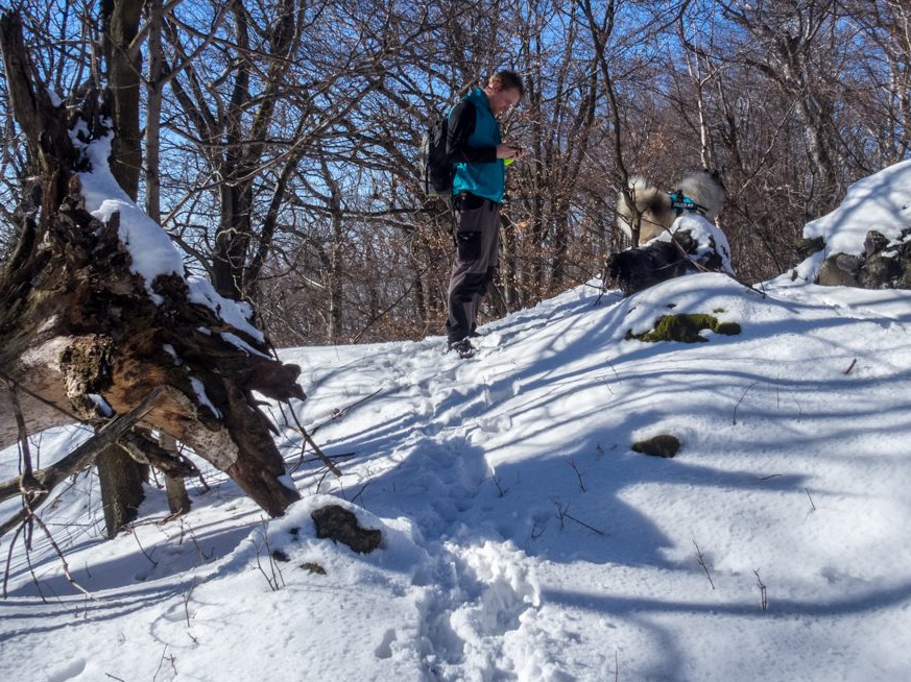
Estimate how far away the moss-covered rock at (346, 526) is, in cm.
197.5
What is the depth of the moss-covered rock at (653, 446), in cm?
254.3
